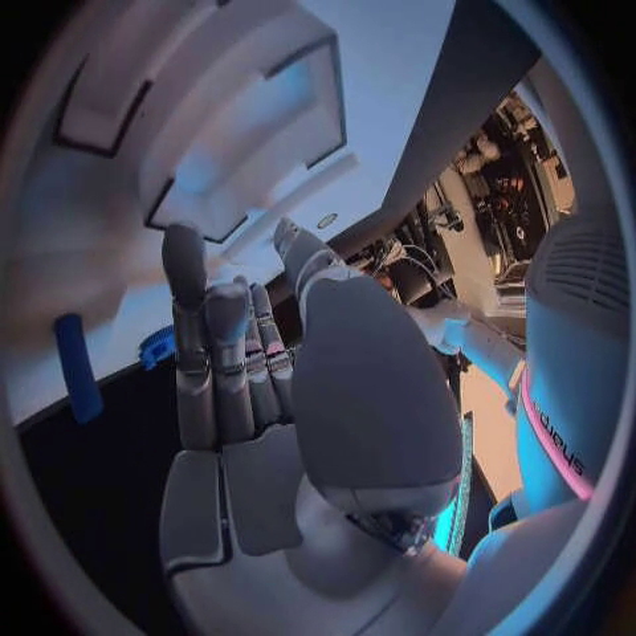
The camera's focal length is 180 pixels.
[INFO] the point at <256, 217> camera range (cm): 11.0
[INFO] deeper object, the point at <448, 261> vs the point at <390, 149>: point at <448, 261>
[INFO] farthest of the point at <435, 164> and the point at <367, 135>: point at <435, 164>
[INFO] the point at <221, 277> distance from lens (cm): 15.5
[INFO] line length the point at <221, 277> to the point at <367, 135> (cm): 15.0
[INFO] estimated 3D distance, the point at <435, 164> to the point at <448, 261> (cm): 135.2
